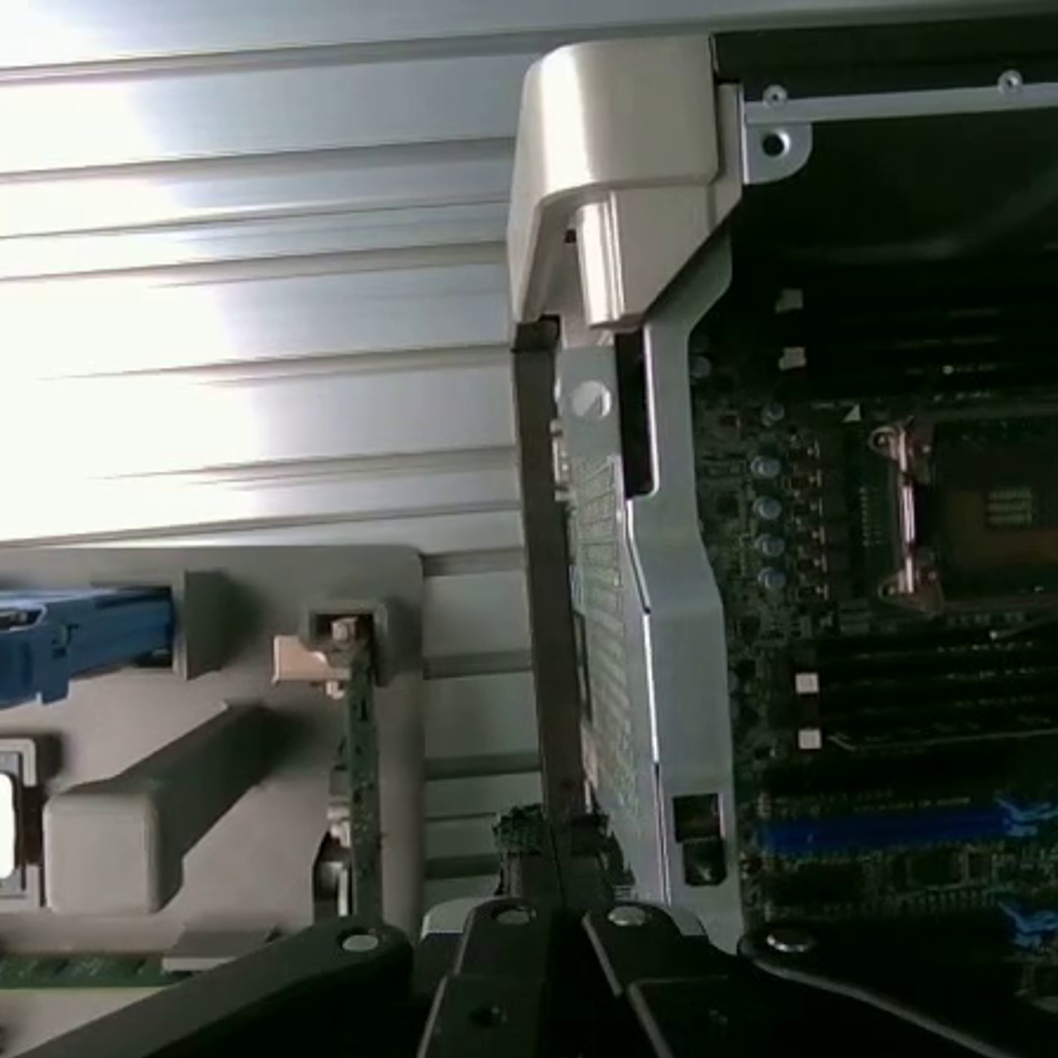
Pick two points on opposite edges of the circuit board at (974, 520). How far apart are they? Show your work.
True size ~ 25.7 cm
Endpoints: (974, 265), (974, 952)
Size in pixels = 952 - 265 = 687 px
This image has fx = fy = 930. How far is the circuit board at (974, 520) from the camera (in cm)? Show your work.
Distance = focal length * true size / size in pixels = 930 * 25.7 / 687 = 34.8 cm
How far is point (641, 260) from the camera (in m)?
0.20
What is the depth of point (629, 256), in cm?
19.6
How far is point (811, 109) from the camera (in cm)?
19.3
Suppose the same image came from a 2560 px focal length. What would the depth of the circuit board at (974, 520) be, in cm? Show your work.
Distance = focal length * true size / size in pixels = 2560 * 25.7 / 687 = 95.8 cm
